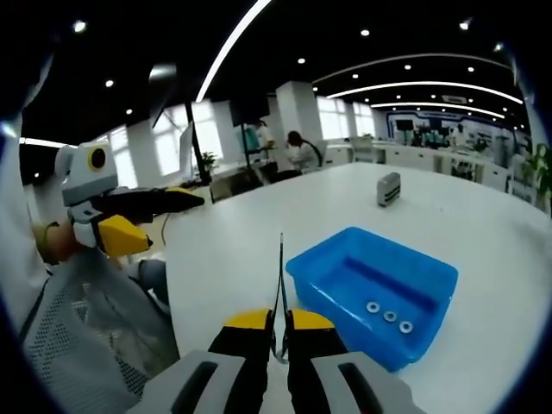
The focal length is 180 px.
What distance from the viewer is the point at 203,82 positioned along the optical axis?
2.661 meters

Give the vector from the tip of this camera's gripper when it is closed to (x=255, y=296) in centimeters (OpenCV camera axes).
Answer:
(-3.4, 3.6, 10.2)

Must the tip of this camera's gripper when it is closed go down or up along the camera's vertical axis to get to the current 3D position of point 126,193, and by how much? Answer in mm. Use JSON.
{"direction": "up", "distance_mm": 95}

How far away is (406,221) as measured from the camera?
1.058 feet

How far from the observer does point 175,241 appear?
0.427 metres

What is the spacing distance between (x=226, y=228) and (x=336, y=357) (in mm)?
425

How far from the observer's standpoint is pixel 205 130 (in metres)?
3.669

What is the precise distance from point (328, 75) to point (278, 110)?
1693 millimetres

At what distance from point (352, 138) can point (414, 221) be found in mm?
2904

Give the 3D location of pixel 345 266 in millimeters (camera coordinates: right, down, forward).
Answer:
(95, 63, 241)

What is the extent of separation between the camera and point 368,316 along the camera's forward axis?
0.160 metres

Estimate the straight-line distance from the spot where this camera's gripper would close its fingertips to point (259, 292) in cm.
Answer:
11.5

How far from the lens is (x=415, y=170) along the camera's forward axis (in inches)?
29.03

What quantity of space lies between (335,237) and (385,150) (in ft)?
8.936

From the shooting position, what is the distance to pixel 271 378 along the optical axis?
12.1 cm

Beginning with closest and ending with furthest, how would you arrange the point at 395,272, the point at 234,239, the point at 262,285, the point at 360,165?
the point at 395,272, the point at 262,285, the point at 234,239, the point at 360,165

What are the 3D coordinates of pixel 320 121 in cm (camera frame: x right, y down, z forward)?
(104.1, -248.8, 390.9)

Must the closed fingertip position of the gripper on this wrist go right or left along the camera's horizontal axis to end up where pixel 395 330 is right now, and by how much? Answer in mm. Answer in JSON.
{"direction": "right", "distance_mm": 115}

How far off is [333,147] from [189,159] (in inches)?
120.45

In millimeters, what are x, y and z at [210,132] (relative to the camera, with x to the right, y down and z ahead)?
(-1612, -2133, 3736)

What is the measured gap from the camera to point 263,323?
8.0cm

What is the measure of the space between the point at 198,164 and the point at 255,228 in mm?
582

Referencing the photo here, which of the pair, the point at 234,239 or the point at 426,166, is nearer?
the point at 234,239

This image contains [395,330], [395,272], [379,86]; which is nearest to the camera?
[395,330]

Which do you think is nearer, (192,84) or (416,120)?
(192,84)

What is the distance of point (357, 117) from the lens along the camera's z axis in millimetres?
4998

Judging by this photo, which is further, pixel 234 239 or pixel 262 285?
pixel 234 239
